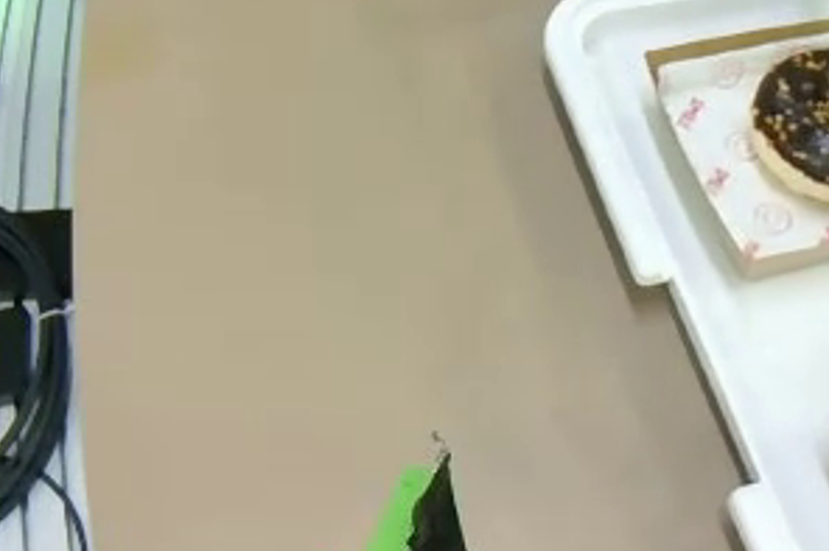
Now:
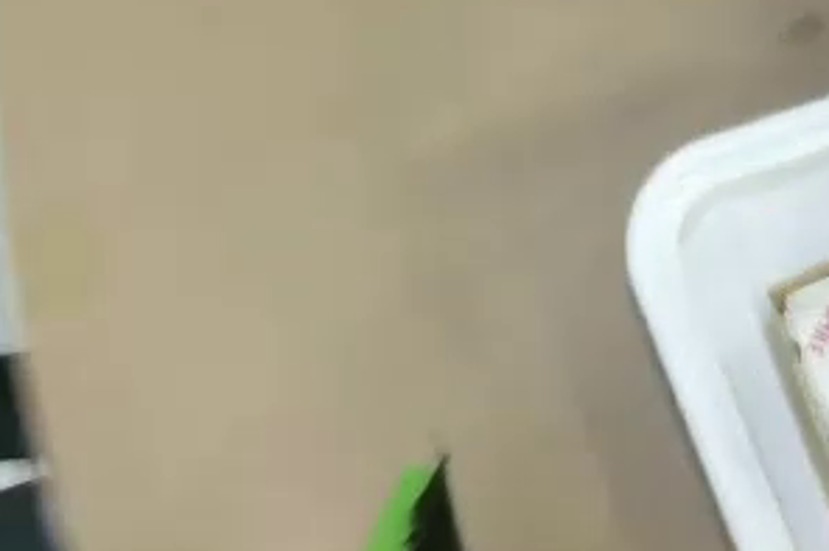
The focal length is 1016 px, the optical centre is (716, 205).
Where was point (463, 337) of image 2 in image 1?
[418, 102]
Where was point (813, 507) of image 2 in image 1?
[677, 220]
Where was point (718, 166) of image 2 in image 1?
out of view
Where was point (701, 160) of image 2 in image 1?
out of view
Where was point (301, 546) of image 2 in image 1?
[265, 228]
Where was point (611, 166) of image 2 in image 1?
[539, 15]
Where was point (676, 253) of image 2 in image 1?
[579, 37]
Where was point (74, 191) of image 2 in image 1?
[141, 10]
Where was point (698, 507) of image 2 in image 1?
[586, 220]
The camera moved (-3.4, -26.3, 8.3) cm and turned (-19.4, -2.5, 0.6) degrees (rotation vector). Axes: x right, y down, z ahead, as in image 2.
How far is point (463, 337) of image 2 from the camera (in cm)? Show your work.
Same point in image 1: (418, 102)
Lens distortion: too large to triangulate
Depth by eye ≈ 37.4 cm
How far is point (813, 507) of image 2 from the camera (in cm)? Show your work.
Same point in image 1: (677, 220)
Lens distortion: too large to triangulate
Depth by eye ≈ 36.6 cm
